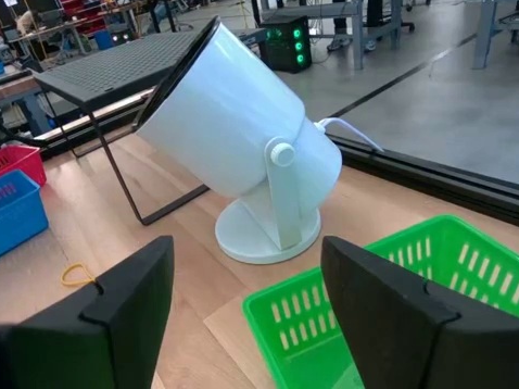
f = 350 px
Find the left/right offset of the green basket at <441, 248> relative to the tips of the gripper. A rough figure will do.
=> 14 centimeters right
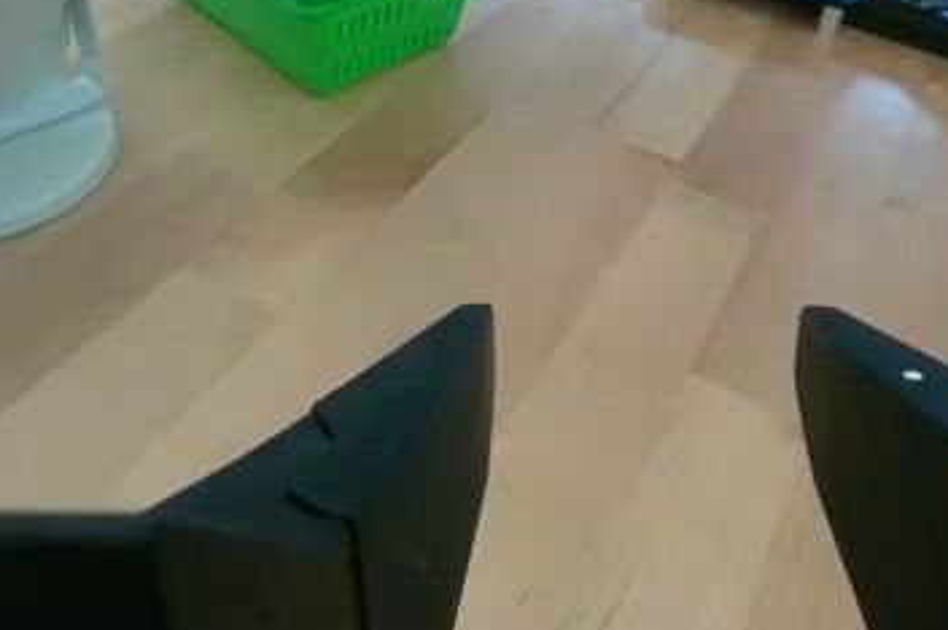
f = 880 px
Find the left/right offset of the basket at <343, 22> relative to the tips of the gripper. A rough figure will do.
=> 11 centimeters left
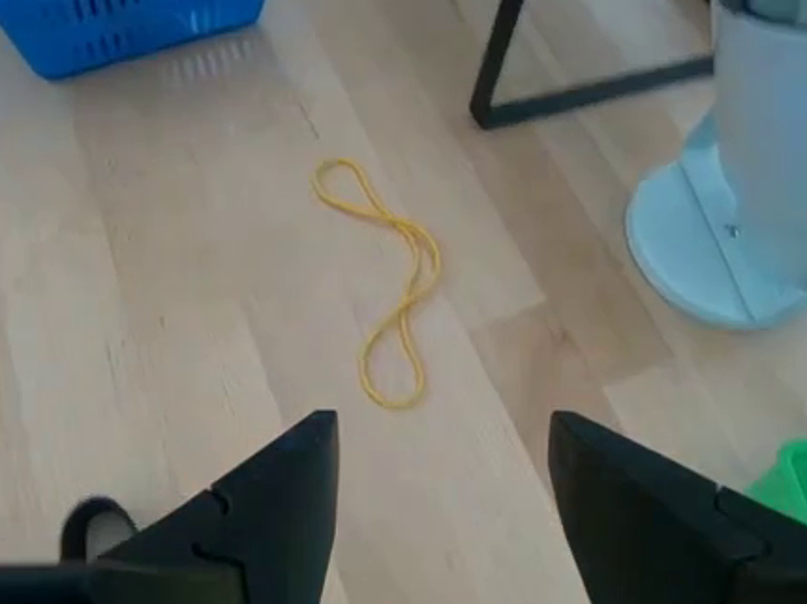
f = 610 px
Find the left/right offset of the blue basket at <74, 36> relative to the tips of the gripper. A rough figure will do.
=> 17 centimeters left
